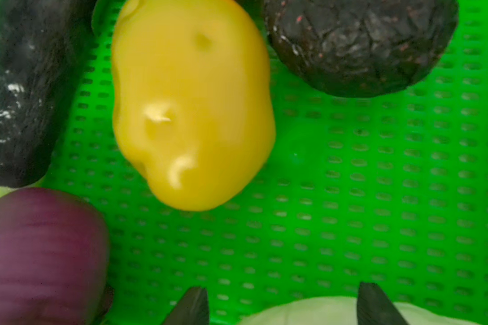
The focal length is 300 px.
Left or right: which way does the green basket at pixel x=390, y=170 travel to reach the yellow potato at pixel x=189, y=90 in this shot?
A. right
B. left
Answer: B
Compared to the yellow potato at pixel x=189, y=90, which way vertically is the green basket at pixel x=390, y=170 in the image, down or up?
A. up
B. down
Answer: B
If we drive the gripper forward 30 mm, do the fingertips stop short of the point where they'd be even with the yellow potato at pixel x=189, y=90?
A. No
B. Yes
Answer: B
